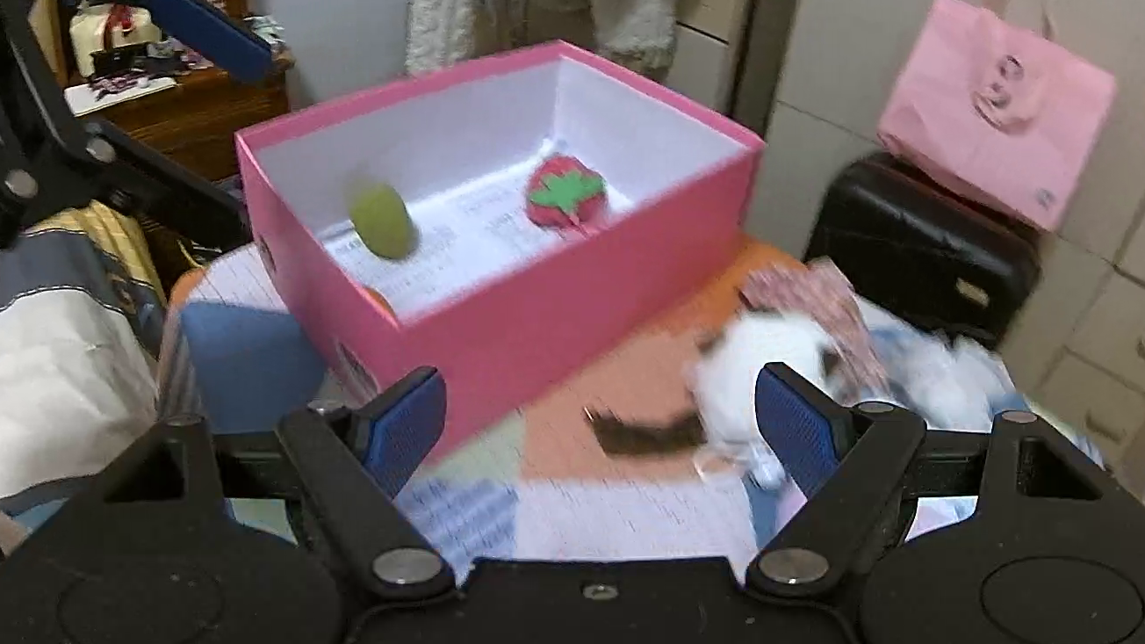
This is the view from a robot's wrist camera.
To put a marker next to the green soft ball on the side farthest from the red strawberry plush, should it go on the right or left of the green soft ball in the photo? left
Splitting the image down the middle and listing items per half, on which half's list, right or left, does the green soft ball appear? left
